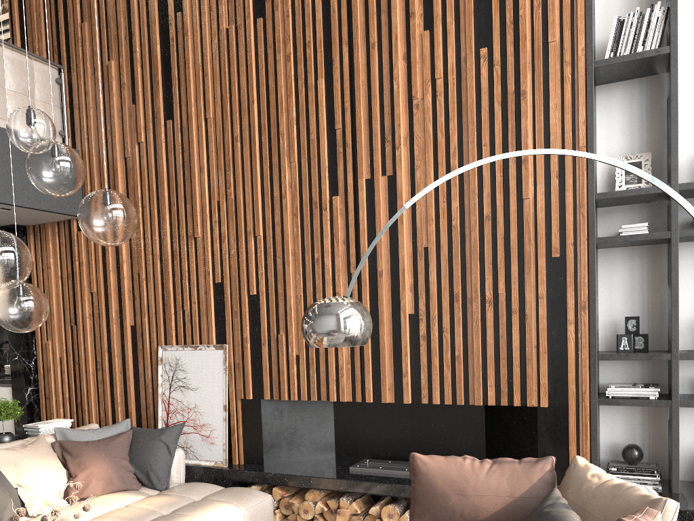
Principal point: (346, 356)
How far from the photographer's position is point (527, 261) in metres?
3.81

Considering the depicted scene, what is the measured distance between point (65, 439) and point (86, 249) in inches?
72.7

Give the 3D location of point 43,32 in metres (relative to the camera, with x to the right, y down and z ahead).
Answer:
(-2.81, -3.00, 5.50)

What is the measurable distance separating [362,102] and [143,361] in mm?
2872

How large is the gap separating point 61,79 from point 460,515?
16.8 feet

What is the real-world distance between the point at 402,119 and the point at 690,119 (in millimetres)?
1850

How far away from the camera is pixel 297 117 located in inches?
175

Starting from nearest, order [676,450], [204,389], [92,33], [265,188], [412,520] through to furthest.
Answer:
[412,520], [676,450], [265,188], [204,389], [92,33]

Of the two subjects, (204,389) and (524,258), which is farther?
(204,389)

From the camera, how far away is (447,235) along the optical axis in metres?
4.04

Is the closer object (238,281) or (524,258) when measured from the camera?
(524,258)

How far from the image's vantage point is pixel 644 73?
151 inches

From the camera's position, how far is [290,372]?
4.60m

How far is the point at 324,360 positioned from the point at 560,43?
2.59 m

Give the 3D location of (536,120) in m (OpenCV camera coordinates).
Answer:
(1.19, -1.48, 3.72)

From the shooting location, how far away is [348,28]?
4.23 metres

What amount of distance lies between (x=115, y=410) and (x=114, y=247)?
4.80 ft

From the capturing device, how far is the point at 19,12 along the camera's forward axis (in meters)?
5.63

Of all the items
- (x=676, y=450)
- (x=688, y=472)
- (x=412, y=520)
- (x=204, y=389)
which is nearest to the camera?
(x=412, y=520)

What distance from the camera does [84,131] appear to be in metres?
5.34

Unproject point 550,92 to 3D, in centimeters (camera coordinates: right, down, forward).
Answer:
(126, -164, 368)

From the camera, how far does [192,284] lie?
4966 mm
